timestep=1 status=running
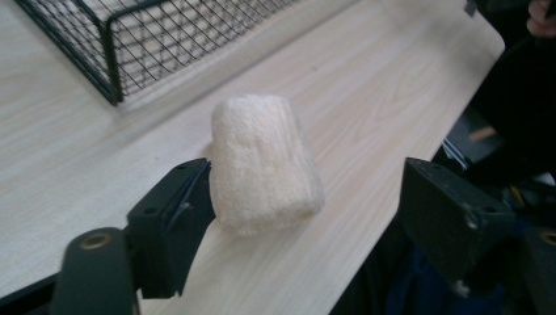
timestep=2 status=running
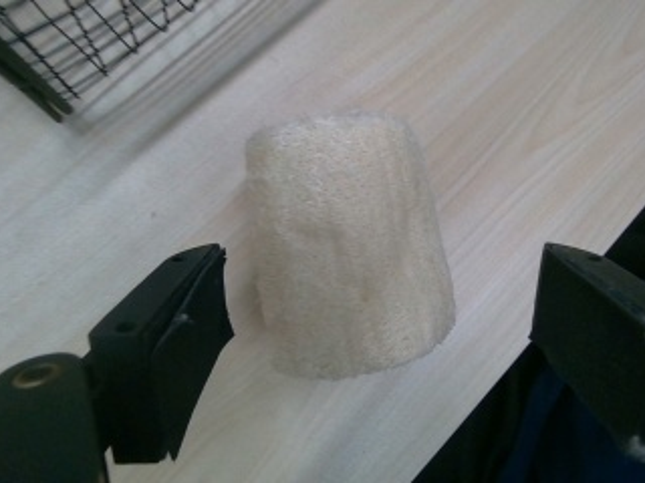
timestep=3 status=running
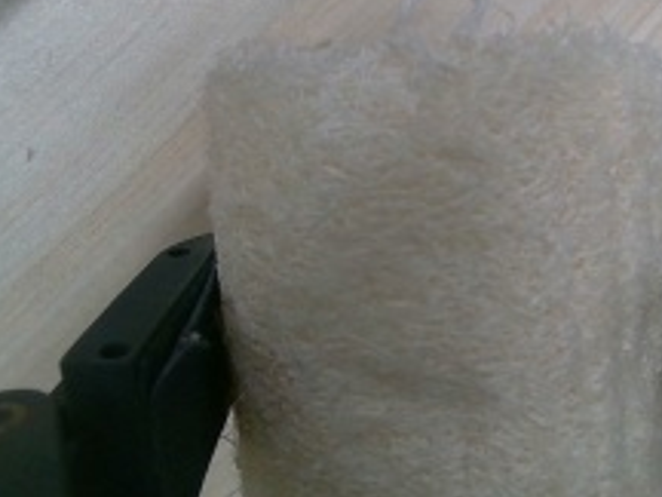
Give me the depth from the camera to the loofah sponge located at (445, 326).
72 mm.
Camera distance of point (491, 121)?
67 mm.
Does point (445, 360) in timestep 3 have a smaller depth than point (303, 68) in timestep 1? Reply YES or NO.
YES.
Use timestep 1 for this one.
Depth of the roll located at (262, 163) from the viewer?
158 mm.
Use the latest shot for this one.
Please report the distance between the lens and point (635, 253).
73 mm.
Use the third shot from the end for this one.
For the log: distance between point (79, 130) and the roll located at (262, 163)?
124 mm.
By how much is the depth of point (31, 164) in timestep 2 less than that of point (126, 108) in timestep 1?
43 mm.
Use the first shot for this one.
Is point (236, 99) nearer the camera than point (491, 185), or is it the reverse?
Point (236, 99).
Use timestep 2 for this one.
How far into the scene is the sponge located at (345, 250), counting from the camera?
125 mm.
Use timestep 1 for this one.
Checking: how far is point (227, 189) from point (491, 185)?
526 mm.
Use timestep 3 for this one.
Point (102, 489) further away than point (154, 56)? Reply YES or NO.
NO.
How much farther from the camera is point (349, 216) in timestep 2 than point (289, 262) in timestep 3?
48 mm.
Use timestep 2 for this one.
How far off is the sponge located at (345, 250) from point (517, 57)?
153 mm.
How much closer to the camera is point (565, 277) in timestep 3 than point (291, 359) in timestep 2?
63 mm.
